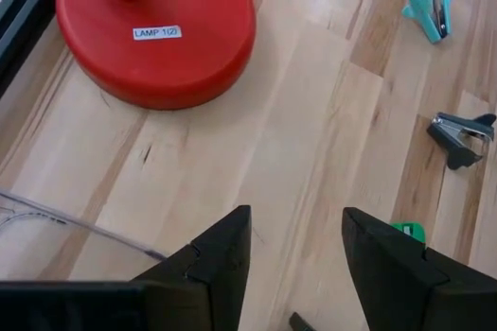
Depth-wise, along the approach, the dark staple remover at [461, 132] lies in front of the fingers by 19.0 centimetres.
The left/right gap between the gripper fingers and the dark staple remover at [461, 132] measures 17.1 centimetres to the right.
